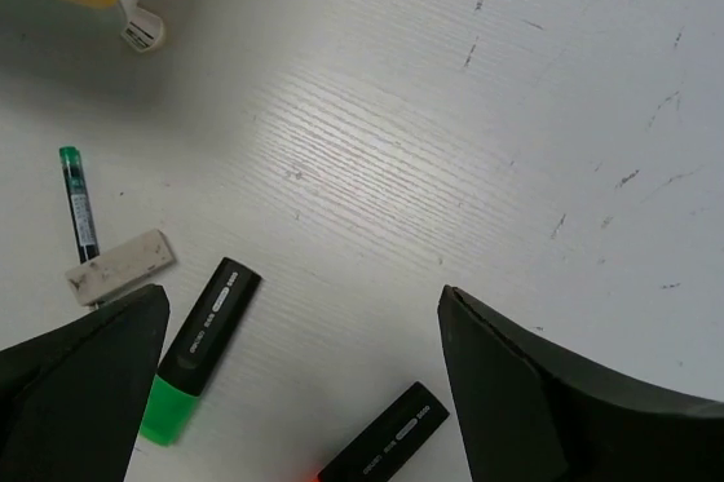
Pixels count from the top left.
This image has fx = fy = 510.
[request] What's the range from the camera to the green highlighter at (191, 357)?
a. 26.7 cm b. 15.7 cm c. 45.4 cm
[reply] a. 26.7 cm
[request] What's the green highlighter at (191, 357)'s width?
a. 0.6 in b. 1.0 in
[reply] b. 1.0 in
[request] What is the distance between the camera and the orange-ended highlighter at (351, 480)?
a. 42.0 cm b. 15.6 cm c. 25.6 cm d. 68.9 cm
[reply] c. 25.6 cm
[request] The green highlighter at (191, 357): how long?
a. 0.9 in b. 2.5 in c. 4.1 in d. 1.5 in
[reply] c. 4.1 in
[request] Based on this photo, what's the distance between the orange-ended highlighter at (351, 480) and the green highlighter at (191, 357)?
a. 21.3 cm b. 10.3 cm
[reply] b. 10.3 cm
